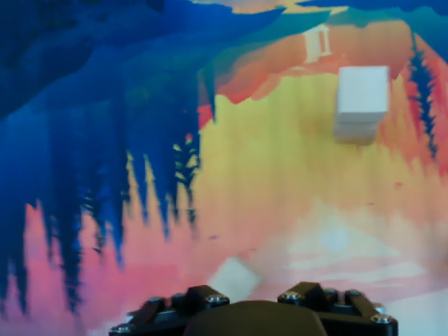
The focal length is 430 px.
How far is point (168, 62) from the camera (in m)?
0.394
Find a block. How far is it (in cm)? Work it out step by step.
Position in the image: (235, 280)
Edge pixels: (218, 267), (251, 293)
Apparent span = √((251 - 218)² + (293 - 267)²) = 42 px
True span ≈ 3.2 cm
Distance = focal length · true span / apparent span = 430 · 3.2 / 42 = 32.8 cm
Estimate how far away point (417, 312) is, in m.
0.350
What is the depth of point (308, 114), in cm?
37.4
